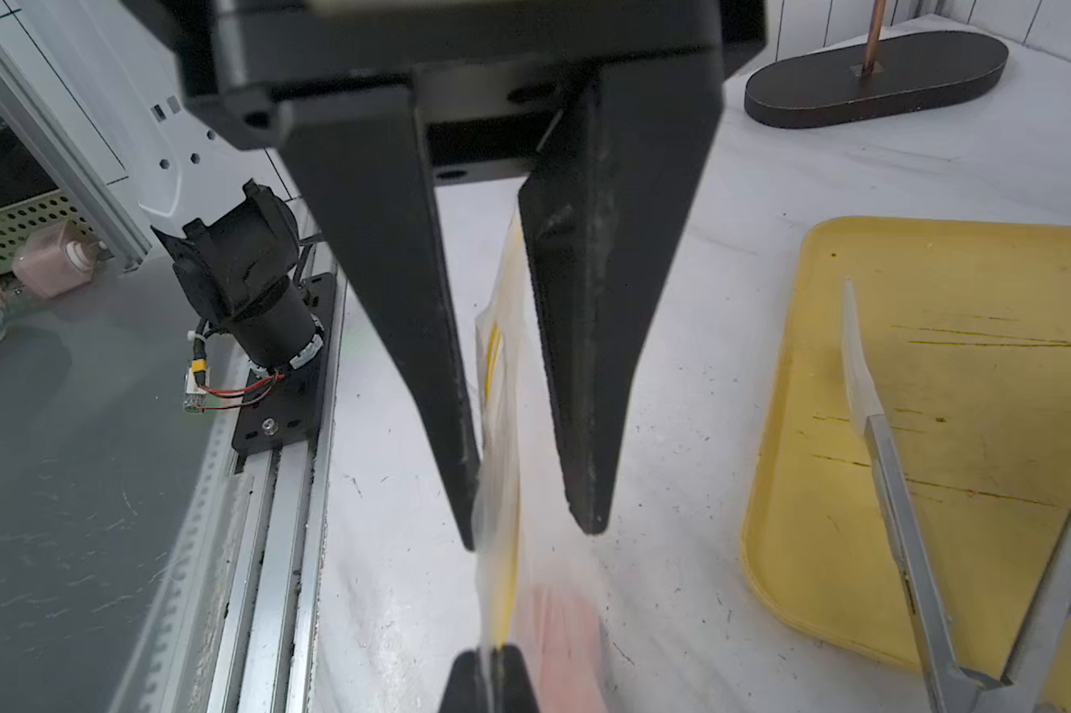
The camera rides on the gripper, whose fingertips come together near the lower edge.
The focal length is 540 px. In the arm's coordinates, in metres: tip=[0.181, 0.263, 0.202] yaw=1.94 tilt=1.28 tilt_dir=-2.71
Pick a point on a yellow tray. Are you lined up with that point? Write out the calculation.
Yellow tray: pixel (996, 312)
Where the gripper would land, going straight down: (490, 680)
Error right in the picture ≈ 0.287 m
Error up in the picture ≈ 0.236 m
Picture right, in the arm's axes = (cos(yaw), sin(yaw)) = (cos(1.94), sin(1.94)) = (-0.361, 0.933)
Picture up, in the arm's axes = (-sin(yaw), cos(yaw)) = (-0.933, -0.361)
Move = error right × picture right + error up × picture up = 0.287 × (-0.361, 0.933) + 0.236 × (-0.933, -0.361) = (-0.324, 0.183) m
Target = tip + move = (0.181, 0.263) + (-0.324, 0.183) = (-0.143, 0.446) m
Distance to move = √((-0.324)² + 0.183²) = 0.372 m
Lined up (within 0.02 m)? 0.372 ≥ 0.02, so no
